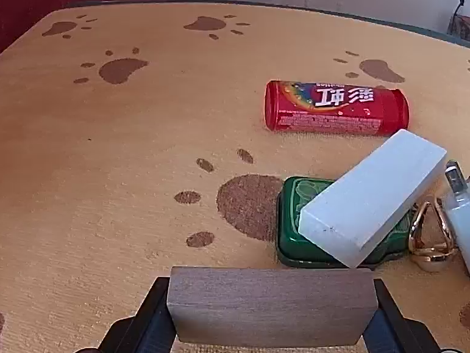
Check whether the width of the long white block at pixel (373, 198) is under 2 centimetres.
No
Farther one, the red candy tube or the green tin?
The red candy tube
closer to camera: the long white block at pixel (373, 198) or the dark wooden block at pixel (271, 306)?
The dark wooden block
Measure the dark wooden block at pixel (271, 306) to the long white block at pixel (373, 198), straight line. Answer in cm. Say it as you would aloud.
Seven centimetres
